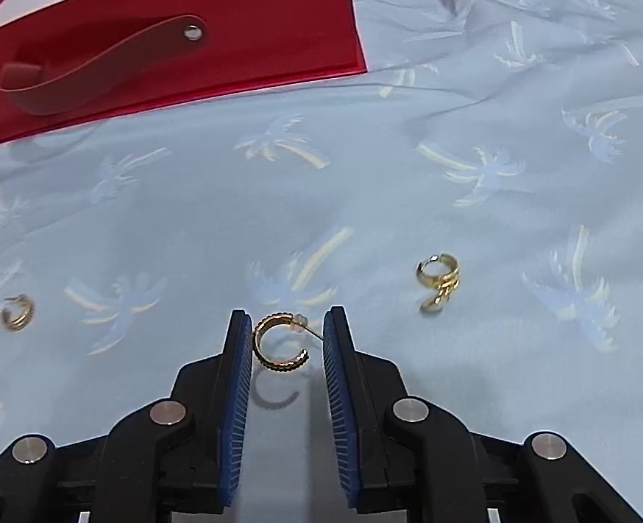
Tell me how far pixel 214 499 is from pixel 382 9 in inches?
14.05

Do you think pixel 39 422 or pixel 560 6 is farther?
pixel 560 6

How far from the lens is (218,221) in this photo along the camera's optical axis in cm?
20.1

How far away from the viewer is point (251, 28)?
0.238 metres

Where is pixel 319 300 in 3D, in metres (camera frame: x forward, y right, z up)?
(0.168, -0.001, -0.014)

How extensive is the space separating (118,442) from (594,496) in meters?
0.081

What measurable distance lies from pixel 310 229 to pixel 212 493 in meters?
0.134

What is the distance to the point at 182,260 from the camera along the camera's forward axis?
0.189 meters

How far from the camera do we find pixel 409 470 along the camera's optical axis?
7.3cm

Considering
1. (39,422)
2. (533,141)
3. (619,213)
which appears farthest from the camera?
(533,141)

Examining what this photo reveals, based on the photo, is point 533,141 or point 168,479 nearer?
point 168,479

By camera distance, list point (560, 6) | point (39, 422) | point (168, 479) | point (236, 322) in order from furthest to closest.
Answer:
1. point (560, 6)
2. point (39, 422)
3. point (236, 322)
4. point (168, 479)

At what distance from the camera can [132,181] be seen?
0.227m

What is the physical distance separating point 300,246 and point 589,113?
0.178 metres

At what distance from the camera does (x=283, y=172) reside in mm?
215

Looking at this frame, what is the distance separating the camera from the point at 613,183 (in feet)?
0.601

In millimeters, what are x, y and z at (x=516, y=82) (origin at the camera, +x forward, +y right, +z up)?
(236, 117, 101)

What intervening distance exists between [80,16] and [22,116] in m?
0.102

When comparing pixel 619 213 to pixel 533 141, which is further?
pixel 533 141

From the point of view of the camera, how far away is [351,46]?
0.836 feet

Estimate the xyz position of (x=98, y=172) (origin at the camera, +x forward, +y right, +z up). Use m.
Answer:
(0.238, -0.128, 0.049)

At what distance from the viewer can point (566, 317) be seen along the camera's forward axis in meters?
0.148

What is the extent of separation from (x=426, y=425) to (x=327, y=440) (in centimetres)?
6.5
